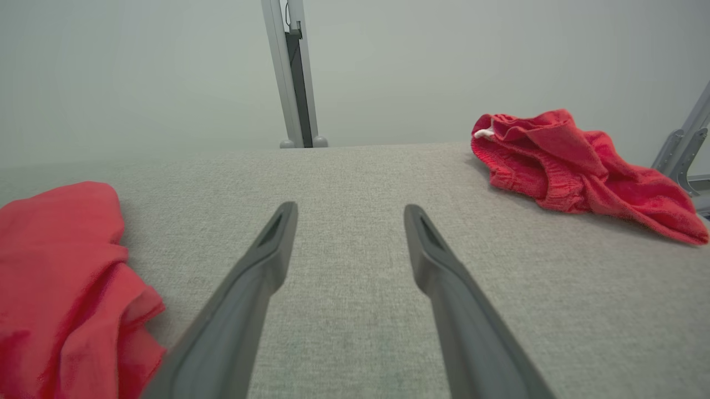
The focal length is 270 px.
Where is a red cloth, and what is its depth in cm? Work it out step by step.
Pixel: (571, 160)
Edge pixels: (578, 213), (611, 138)
Apparent size = √((611 − 578)² + (213 − 138)²) = 82 px
Physical size ≈ 6.2 cm
Depth = focal length × physical size / apparent size = 270 × 6.2 / 82 = 20.4 cm
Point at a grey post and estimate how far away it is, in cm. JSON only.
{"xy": [294, 71], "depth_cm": 61.9}
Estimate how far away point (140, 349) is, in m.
0.12
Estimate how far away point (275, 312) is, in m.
0.16
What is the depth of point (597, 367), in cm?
12.7
